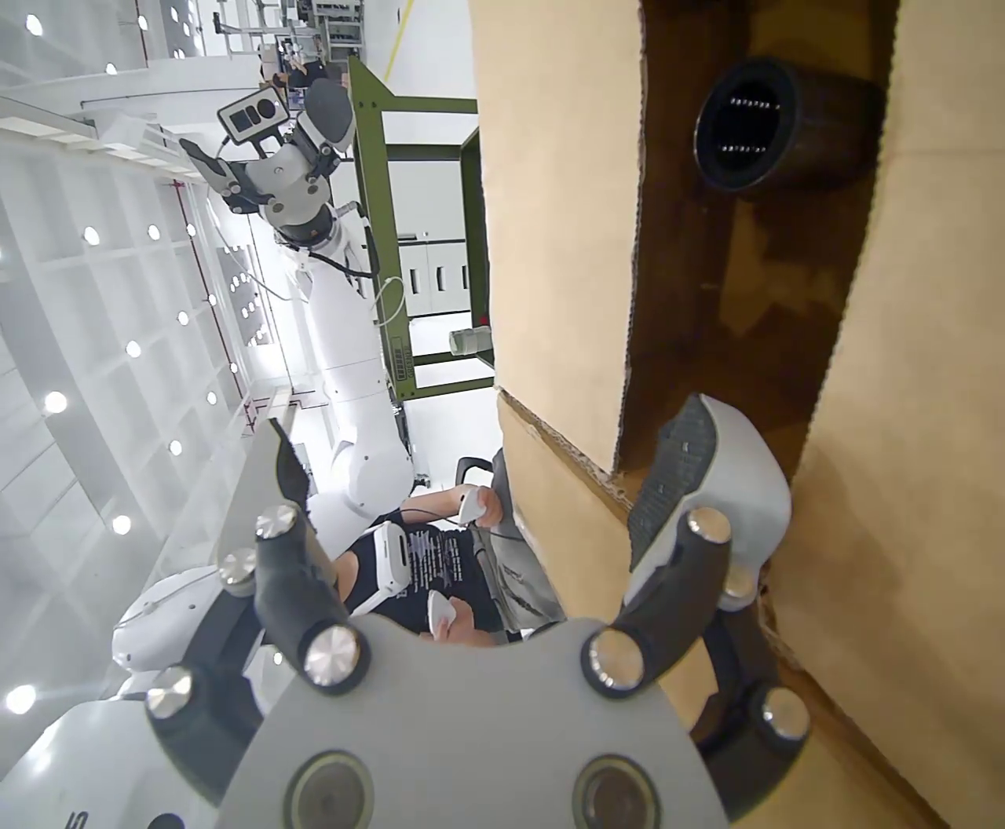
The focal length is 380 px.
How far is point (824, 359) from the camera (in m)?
0.189
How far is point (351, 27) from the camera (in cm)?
399.8
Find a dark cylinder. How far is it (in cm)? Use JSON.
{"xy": [746, 126], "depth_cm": 15.6}
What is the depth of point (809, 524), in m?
0.083
